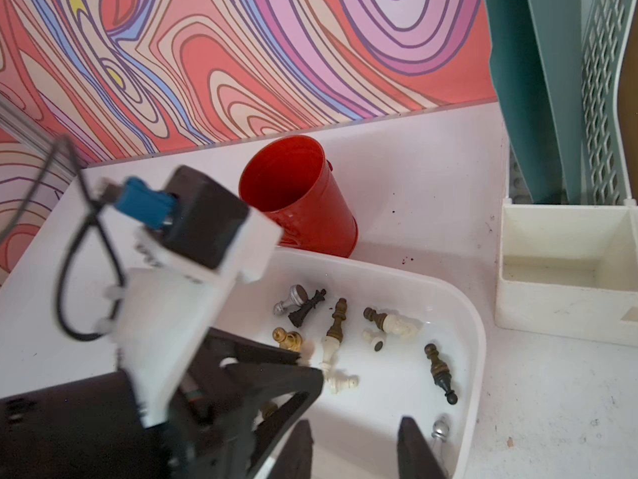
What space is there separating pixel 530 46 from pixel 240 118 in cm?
50.4

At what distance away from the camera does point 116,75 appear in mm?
604

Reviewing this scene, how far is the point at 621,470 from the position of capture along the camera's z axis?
215mm

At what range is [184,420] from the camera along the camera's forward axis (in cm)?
14.0

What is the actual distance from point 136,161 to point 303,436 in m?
0.74

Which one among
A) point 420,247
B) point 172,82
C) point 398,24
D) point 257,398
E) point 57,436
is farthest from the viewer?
point 172,82

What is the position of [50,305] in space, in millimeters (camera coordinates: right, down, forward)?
(-410, 95, 570)

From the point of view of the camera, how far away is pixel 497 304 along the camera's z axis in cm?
25.9

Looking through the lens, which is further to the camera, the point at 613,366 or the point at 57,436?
the point at 613,366

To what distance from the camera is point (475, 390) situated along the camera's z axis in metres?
0.22

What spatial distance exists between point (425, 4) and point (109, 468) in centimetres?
48.1

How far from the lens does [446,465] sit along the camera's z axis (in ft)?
0.84

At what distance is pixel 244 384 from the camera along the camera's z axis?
0.17m

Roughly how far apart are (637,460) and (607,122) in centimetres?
24.8

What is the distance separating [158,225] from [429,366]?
0.844 ft

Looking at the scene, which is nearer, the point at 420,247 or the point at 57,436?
the point at 57,436

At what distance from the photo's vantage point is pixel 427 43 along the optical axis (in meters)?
0.43

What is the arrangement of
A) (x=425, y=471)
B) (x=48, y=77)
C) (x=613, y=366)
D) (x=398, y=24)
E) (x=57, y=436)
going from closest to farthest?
(x=425, y=471)
(x=57, y=436)
(x=613, y=366)
(x=398, y=24)
(x=48, y=77)

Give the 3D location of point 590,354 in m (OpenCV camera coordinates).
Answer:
(0.227, 0.089, 0.255)

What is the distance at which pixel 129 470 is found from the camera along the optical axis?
14.5 cm

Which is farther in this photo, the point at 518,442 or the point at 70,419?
the point at 518,442

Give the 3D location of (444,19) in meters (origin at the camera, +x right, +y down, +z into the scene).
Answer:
(0.157, -0.252, 0.401)

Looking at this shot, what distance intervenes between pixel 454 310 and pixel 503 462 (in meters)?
0.11
